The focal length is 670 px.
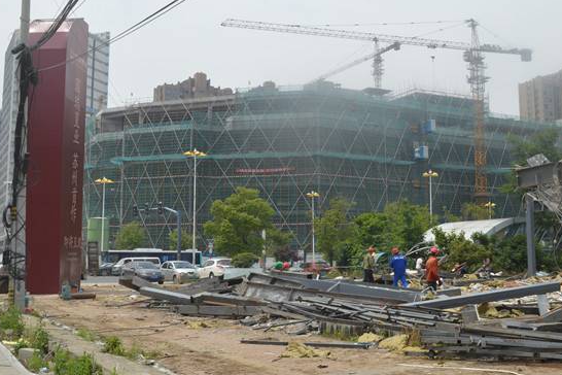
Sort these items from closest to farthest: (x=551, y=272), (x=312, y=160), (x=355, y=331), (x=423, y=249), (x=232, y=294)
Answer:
(x=355, y=331)
(x=232, y=294)
(x=551, y=272)
(x=423, y=249)
(x=312, y=160)

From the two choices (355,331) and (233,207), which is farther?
(233,207)

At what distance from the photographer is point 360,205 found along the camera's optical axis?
262 ft

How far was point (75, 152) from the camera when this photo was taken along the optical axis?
87.5 ft

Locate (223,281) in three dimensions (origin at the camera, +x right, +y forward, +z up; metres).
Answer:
(-2.10, 24.85, -3.46)

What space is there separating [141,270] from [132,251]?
22.7m

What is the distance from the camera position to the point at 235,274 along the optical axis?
2735 centimetres

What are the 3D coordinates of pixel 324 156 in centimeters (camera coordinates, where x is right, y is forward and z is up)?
(509, 7791, 367)

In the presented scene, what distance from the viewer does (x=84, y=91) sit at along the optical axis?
26752mm

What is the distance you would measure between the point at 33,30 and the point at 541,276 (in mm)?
22706

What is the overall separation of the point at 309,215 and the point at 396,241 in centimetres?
3053

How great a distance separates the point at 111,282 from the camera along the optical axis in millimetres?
46999

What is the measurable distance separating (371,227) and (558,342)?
39.2m

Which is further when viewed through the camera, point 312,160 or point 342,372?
point 312,160

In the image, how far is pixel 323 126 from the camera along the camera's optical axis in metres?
79.0

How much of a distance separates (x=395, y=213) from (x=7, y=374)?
4688 centimetres

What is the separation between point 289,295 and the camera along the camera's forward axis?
20.5m

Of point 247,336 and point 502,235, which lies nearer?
point 247,336

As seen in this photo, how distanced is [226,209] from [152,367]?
45889 mm

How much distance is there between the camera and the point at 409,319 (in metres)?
14.6

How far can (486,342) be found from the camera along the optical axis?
11.7 metres

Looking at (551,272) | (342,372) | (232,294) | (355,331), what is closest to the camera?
(342,372)

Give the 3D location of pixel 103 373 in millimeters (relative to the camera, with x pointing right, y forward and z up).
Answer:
(-2599, 9937, -2714)
